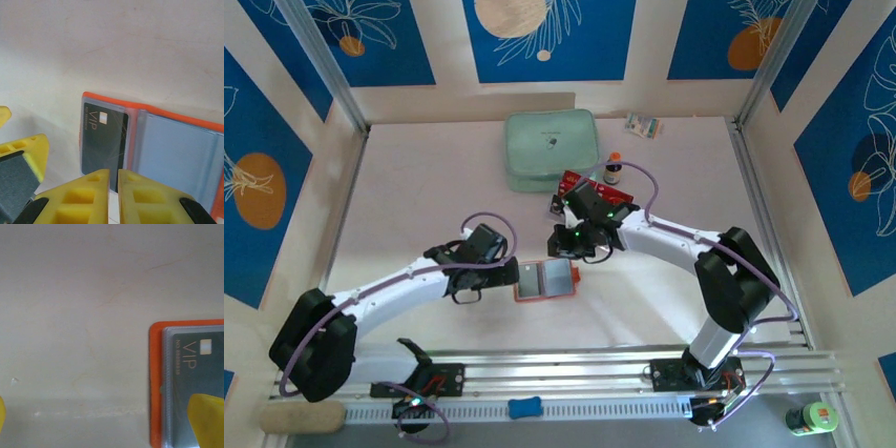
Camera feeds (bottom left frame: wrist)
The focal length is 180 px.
Is the holder at pixel [156, 382] on the gripper's right or left side? -> right
